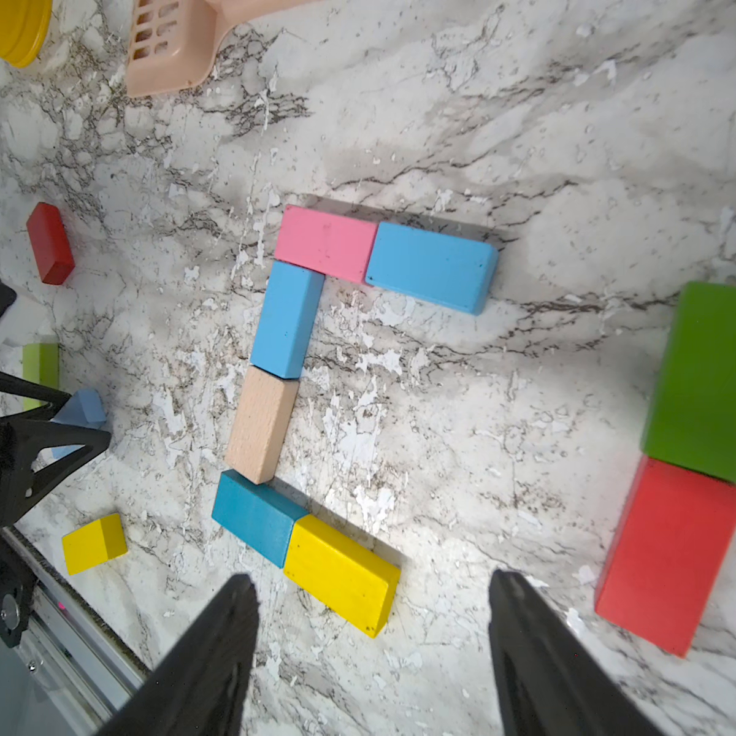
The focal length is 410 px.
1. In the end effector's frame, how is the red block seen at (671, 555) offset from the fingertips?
108 millimetres right, 34 millimetres down, 41 millimetres forward
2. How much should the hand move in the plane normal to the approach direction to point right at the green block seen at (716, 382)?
119 millimetres right, 20 millimetres up
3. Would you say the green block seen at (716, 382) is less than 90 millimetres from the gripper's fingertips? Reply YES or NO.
NO
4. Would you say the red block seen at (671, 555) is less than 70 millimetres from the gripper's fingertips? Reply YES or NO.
NO
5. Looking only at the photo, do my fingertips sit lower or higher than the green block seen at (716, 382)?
lower
